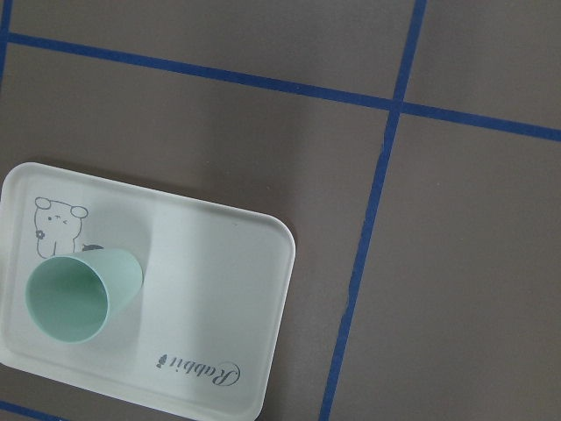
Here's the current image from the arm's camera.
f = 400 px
What depth does the camera see the surface at (78, 39) at?
Answer:
around 15.9 inches
Please estimate how far the surface at (14, 171) lies from the surface at (209, 232).
Answer:
around 8.3 inches
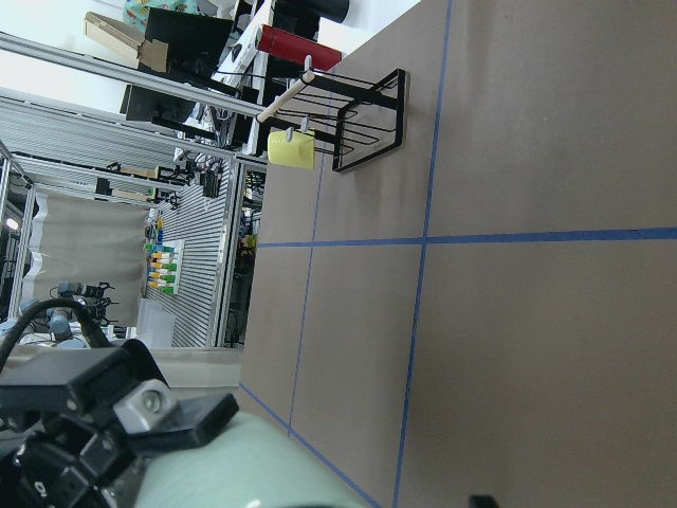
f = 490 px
What depth does the camera see the surface at (399, 384) at?
Answer:
around 28.5 inches
Please estimate how far the surface at (206, 424) lies from the surface at (360, 178).
Answer:
around 30.6 inches
